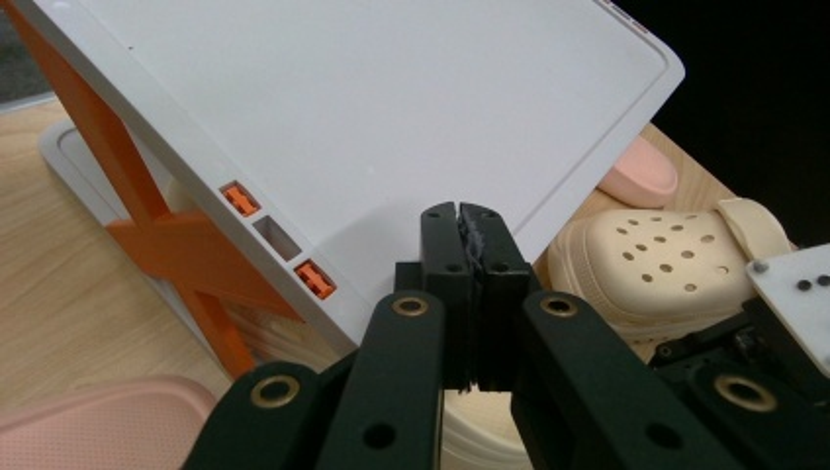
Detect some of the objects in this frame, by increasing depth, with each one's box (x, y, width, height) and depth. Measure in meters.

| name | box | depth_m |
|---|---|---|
| beige clog shoe | [548, 198, 243, 145] | 0.293 |
| pink slipper | [597, 135, 80, 73] | 0.413 |

